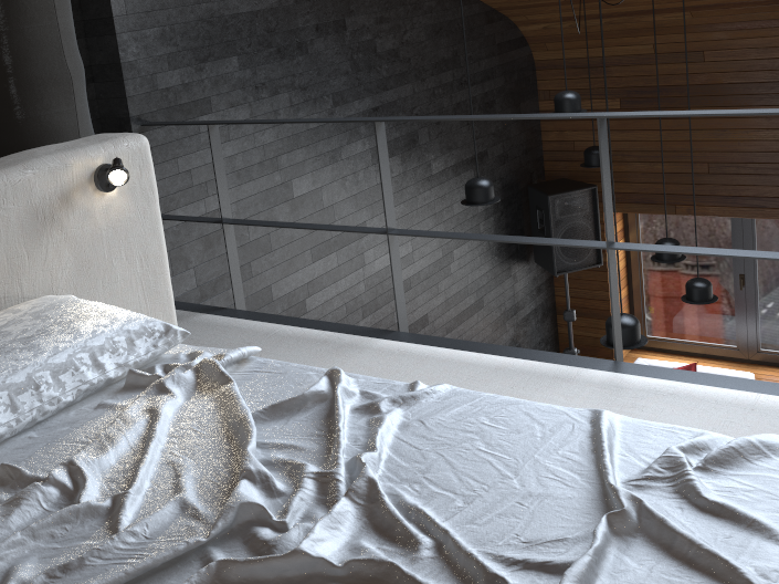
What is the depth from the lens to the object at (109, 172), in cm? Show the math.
Opposite edges: (95, 185), (127, 169)
Actual size across the view ≈ 10.4 cm
Size in pixels = √((127 − 95)² + (185 − 169)²) = 36 px
Focal length ≈ 980 px
Depth = focal length × actual size / size in pixels = 980 × 10.4 / 36 = 283.1 cm
